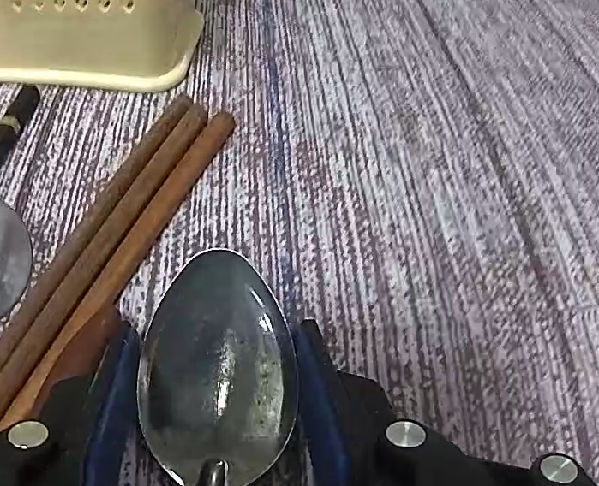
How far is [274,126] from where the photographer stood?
185 millimetres

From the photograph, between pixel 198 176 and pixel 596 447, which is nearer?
pixel 596 447

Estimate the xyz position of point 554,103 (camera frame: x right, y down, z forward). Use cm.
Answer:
(11.8, -6.0, 21.5)

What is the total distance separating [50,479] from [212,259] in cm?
6.3

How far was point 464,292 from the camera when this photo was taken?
0.15m

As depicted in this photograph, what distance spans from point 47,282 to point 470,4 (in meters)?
0.25

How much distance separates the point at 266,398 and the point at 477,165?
12.2 centimetres

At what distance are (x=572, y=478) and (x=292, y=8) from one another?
228mm

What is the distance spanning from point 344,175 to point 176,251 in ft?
0.20

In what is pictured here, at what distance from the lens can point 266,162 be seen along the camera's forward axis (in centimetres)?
17.4

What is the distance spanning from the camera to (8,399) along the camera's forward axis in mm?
112

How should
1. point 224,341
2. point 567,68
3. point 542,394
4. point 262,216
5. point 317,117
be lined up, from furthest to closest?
point 567,68, point 317,117, point 262,216, point 542,394, point 224,341

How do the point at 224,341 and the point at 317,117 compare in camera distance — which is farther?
the point at 317,117

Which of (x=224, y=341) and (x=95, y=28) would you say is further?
(x=95, y=28)

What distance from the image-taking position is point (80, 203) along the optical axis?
0.511 feet

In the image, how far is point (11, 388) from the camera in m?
0.11

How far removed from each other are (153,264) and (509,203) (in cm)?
12.1

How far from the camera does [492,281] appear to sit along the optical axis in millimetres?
156

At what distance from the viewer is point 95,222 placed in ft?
0.48

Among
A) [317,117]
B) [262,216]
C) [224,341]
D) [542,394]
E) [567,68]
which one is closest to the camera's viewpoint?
[224,341]

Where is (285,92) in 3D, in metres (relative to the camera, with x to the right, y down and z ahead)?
(-0.004, -0.058, 0.197)

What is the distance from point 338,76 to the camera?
0.676 ft

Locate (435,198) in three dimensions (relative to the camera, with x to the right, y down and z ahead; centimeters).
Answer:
(4.6, -1.4, 17.3)
